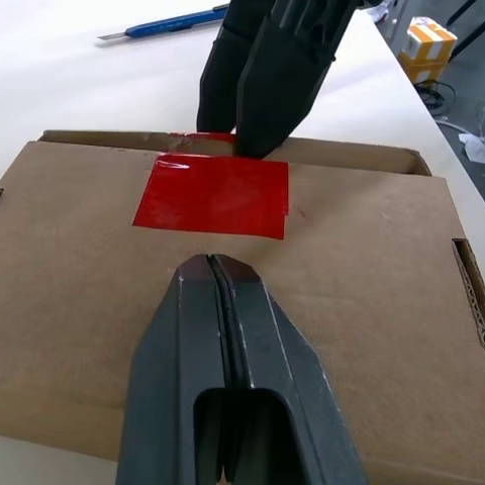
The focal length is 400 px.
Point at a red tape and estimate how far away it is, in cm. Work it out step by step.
Pixel: (196, 192)
Edge pixels: (145, 188), (287, 200)
Span in the image = √((287 − 145)² + (200 − 188)²) = 143 px
True span ≈ 4.5 cm
Distance from the camera = focal length × true span / span in the image = 400 × 4.5 / 143 = 12.6 cm
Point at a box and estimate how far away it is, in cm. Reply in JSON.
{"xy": [18, 335], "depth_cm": 9.4}
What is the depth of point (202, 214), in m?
0.12
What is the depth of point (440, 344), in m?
0.09
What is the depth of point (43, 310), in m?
0.10
